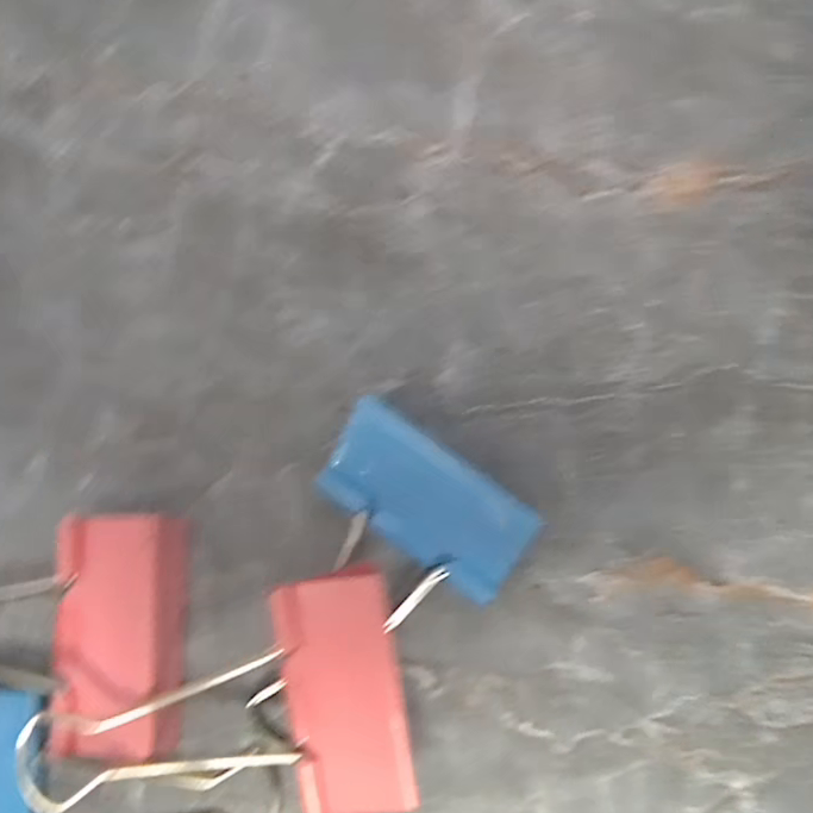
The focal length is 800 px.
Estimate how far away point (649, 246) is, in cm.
21.8
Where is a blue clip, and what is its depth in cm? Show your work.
Pixel: (393, 479)
Edge pixels: (340, 440), (516, 565)
Span in the image = sqrt((516 - 340)^2 + (565 - 440)^2) = 216 px
Actual span ≈ 5.1 cm
Distance = focal length * actual span / span in the image = 800 * 5.1 / 216 = 18.9 cm
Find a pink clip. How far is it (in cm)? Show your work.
Pixel: (345, 682)
Edge pixels: (287, 705), (401, 686)
Span in the image = sqrt((401 - 287)^2 + (705 - 686)^2) = 116 px
Actual span ≈ 2.7 cm
Distance = focal length * actual span / span in the image = 800 * 2.7 / 116 = 18.6 cm
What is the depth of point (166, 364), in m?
0.204
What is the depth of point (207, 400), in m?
0.204
